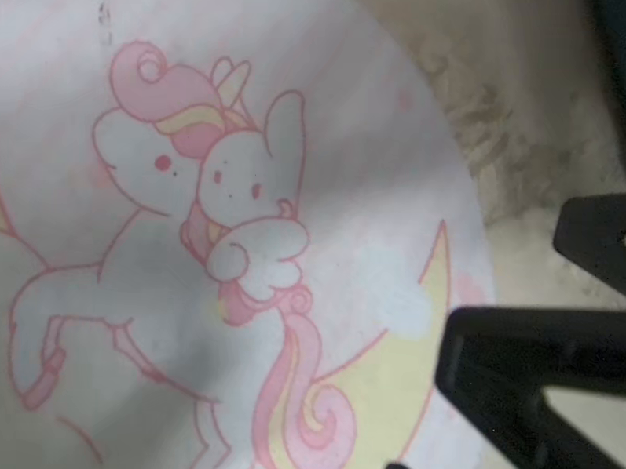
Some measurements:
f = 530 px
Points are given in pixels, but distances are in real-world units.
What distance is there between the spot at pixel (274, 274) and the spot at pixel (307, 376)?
I get 26 millimetres.
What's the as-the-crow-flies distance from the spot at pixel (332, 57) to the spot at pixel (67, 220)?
The distance is about 86 millimetres.
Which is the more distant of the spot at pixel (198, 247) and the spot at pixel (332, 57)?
That would be the spot at pixel (332, 57).
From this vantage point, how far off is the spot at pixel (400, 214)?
It's 165 millimetres away.
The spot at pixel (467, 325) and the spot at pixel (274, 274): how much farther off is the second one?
Roughly 34 millimetres farther from the camera.
